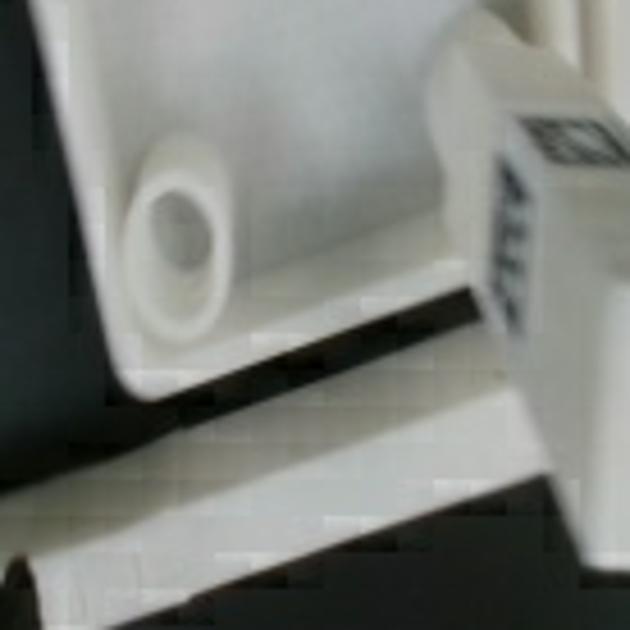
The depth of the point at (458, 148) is 21.3 cm.
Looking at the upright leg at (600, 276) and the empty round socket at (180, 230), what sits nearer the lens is the upright leg.
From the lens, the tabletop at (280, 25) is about 23.4 cm away.
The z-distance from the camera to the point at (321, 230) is 25.1 cm.
